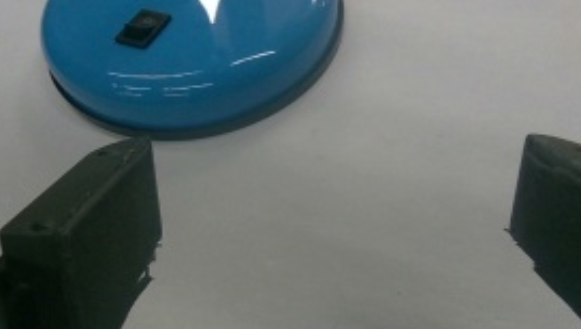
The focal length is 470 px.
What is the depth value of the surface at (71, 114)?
21.0cm.
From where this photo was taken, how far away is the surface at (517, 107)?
18.9cm.
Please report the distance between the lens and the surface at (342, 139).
18.8cm.
